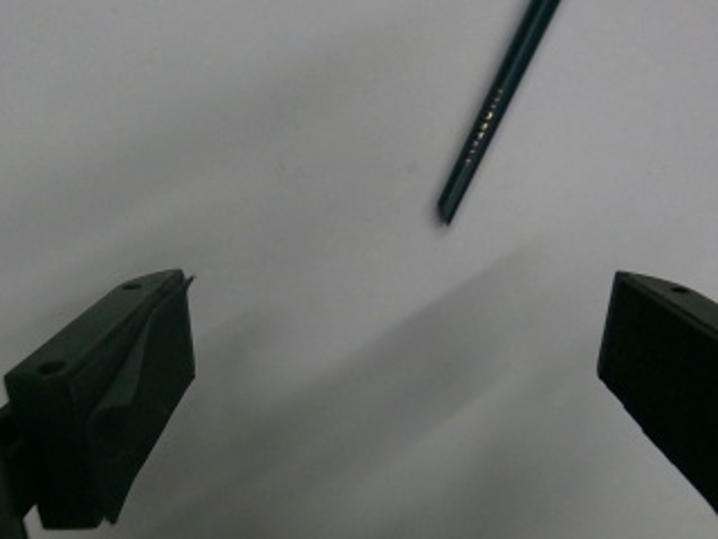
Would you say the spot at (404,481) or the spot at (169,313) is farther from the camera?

the spot at (404,481)

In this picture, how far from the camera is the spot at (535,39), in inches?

5.3in

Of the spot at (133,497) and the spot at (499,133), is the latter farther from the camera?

yes

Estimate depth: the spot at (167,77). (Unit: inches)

4.8in

